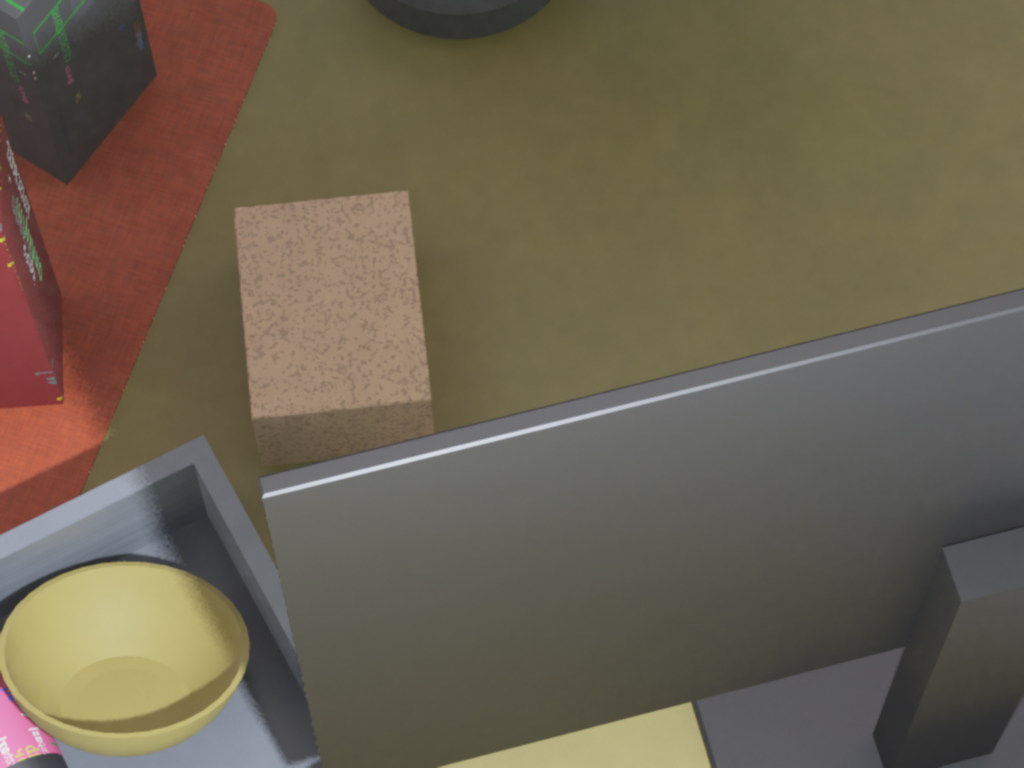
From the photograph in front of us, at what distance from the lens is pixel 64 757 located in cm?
148.4

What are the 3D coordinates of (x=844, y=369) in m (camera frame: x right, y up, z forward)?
(0.116, 0.005, 1.026)

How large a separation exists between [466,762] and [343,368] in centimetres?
21.0

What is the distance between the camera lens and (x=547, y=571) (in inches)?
44.70

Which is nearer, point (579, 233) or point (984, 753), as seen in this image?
point (984, 753)

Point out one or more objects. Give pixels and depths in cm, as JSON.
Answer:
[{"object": "box", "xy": [332, 326], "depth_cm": 151.2}]

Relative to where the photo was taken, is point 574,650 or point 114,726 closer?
point 574,650

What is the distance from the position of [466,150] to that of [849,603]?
1.476 feet

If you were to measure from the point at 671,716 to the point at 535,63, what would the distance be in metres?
0.39

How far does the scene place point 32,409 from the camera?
61.56 inches

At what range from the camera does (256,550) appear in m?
1.45

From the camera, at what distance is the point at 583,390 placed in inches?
61.75

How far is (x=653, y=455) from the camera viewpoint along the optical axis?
3.454ft

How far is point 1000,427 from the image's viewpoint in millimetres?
1123

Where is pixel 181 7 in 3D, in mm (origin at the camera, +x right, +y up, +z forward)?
(-187, 213, 1662)

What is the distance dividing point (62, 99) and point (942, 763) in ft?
1.87

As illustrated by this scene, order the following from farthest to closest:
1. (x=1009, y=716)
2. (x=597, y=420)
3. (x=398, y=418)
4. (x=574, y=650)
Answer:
(x=398, y=418)
(x=1009, y=716)
(x=574, y=650)
(x=597, y=420)

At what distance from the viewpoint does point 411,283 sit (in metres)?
1.52
